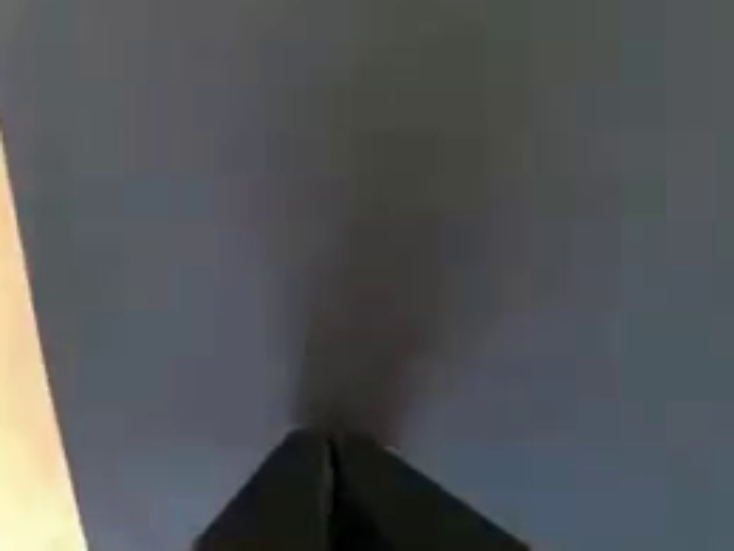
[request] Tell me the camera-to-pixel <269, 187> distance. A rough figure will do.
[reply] Roughly 10 cm from the viewpoint.
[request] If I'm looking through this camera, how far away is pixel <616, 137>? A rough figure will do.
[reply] 10 cm, roughly.
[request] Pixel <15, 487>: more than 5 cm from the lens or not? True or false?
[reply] True.
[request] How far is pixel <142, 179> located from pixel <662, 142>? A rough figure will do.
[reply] My estimate is 6 cm.
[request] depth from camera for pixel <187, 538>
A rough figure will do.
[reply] Maybe 11 cm.
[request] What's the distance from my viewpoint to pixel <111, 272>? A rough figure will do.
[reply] Maybe 10 cm.
